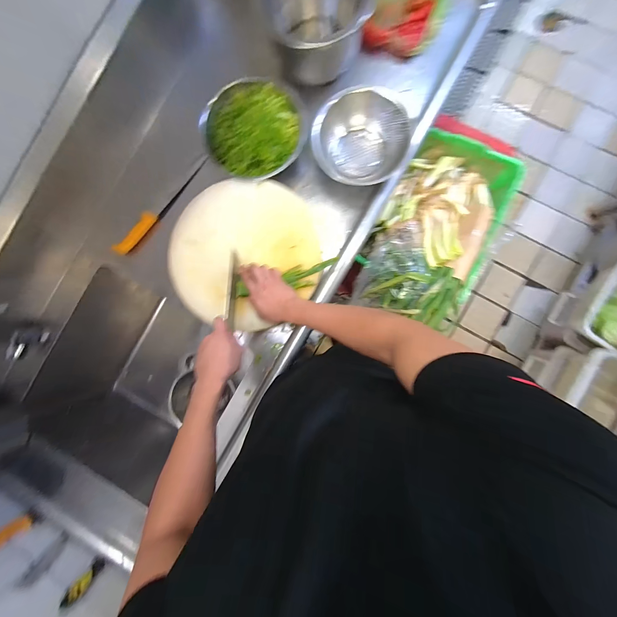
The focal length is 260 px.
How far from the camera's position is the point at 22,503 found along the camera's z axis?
2.538 feet

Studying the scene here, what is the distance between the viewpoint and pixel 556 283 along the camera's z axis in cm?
139.2

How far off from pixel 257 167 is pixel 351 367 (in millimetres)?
525

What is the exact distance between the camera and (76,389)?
78.8 cm

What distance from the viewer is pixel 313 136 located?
609mm

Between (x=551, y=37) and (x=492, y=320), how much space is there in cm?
162.4

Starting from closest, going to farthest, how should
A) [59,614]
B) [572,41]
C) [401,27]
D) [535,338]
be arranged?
[59,614]
[401,27]
[535,338]
[572,41]

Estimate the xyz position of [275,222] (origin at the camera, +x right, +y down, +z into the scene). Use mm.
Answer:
(-79, -207, 625)

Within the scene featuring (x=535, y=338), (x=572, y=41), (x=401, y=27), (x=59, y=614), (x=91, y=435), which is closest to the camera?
(x=59, y=614)

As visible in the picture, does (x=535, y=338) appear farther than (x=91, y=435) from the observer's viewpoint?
Yes

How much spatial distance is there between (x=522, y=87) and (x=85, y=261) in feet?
7.127

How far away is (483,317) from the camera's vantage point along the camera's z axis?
1.393 meters

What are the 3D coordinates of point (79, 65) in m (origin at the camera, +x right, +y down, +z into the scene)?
(-0.491, -0.521, 0.559)

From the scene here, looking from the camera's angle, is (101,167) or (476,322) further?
(476,322)

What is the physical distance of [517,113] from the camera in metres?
1.412

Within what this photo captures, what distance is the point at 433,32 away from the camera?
2.167ft

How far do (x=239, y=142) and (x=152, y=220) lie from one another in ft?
1.037

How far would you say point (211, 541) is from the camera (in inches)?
11.01

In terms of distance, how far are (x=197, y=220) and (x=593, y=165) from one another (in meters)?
1.953

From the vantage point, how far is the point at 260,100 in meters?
0.615

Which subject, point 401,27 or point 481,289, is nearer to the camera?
point 401,27

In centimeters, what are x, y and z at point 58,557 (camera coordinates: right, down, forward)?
(-58.2, 58.0, 60.7)

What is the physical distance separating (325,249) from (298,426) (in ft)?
1.576
